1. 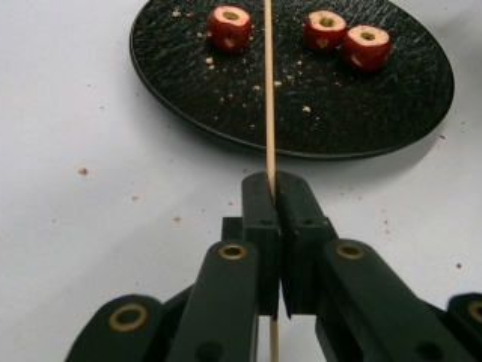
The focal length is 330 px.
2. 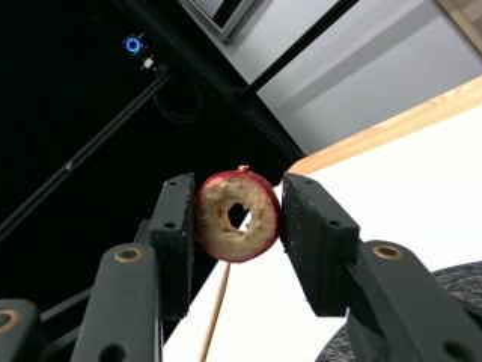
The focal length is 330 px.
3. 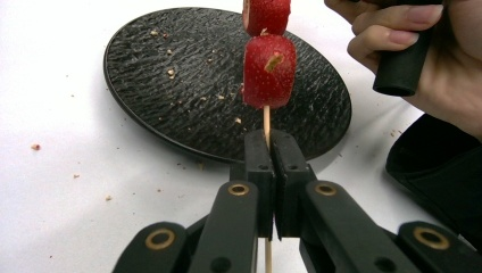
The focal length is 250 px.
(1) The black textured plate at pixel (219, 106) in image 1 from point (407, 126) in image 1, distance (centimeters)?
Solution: 10.4 cm
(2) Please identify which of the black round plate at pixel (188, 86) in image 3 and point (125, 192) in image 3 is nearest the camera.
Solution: point (125, 192) in image 3
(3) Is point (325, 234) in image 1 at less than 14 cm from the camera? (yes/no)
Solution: yes
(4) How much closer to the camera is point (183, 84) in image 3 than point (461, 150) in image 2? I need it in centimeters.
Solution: 9.8 cm
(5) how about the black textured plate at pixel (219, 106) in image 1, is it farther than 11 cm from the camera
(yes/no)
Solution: yes
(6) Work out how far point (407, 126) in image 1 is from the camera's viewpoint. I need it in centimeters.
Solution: 17.9 cm
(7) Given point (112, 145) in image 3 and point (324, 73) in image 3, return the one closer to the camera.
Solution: point (112, 145) in image 3
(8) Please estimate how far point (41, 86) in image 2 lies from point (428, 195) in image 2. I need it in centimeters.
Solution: 134.8 cm
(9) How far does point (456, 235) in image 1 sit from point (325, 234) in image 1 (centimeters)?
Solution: 12.6 cm
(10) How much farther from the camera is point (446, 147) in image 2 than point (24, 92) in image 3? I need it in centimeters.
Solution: 14.6 cm
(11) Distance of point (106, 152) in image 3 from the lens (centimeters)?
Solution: 15.5 cm
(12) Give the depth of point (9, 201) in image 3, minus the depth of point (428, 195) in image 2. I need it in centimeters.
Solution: -16.4 cm
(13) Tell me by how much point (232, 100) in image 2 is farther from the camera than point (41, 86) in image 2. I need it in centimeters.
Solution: 30.8 cm
